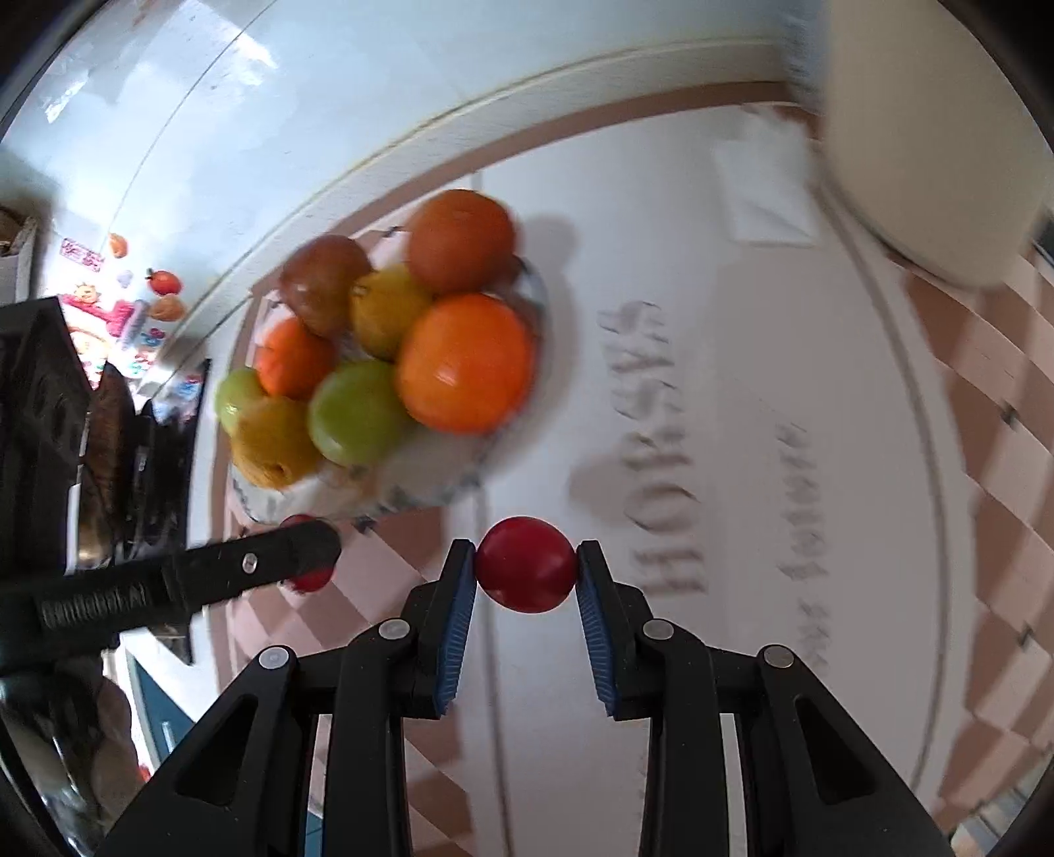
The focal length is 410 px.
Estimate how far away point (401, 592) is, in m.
0.22
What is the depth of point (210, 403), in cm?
39.8
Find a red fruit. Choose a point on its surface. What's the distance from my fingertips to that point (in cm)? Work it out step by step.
Where the fingertips would meet: at (527, 560), depth ≈ 12.9 cm
Red fruit: at (525, 560), depth ≈ 11.4 cm
Ahead = object depth - fingertip depth = 11.4 - 12.9 = -1.5 cm
Right of the fingertips ≈ -0.1 cm
Down from the fingertips ≈ -0.4 cm
Distance = √(ahead² + right² + down²) = √((-1.5)² + (-0.1)² + (-0.4)²) = 1.6 cm
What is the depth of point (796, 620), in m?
0.13
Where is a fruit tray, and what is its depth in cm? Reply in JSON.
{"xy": [433, 468], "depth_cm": 20.8}
